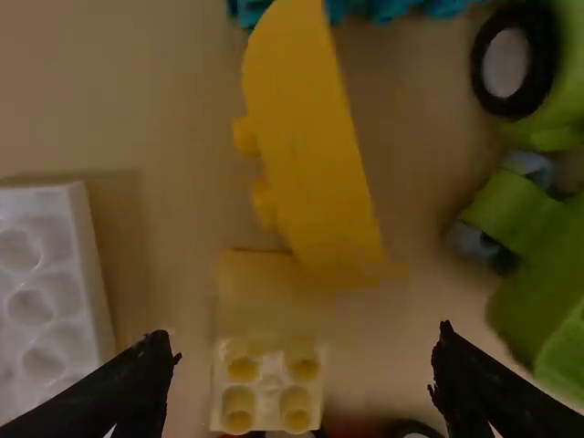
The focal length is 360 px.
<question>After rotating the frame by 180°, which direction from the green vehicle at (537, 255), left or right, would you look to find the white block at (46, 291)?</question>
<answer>right</answer>
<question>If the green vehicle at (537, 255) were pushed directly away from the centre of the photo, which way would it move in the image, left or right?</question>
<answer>right</answer>
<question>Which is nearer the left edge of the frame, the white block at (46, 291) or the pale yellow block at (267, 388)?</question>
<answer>the white block</answer>
